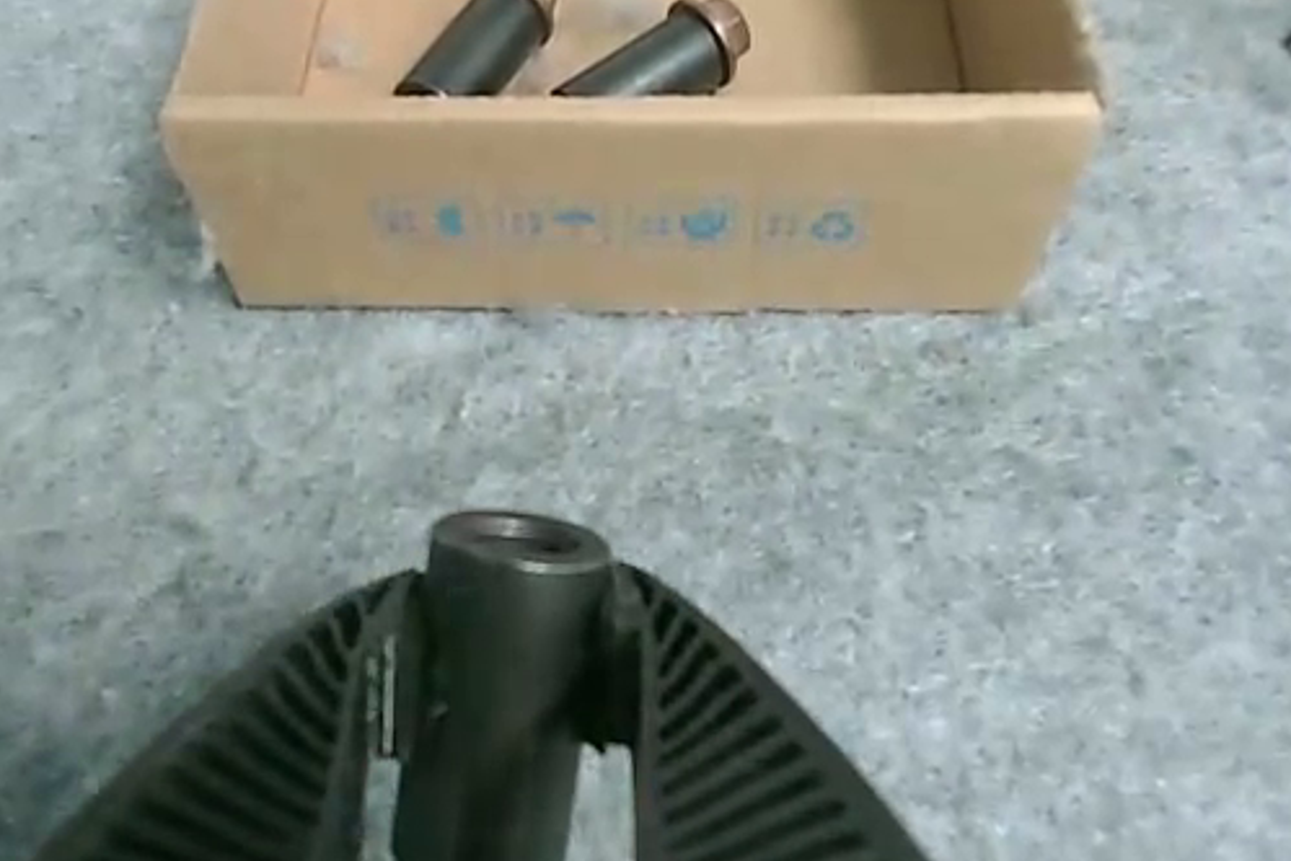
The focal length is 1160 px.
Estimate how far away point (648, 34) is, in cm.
24.1
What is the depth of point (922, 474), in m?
0.199
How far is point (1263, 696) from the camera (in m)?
0.175
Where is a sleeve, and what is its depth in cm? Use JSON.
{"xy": [495, 730], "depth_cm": 11.7}
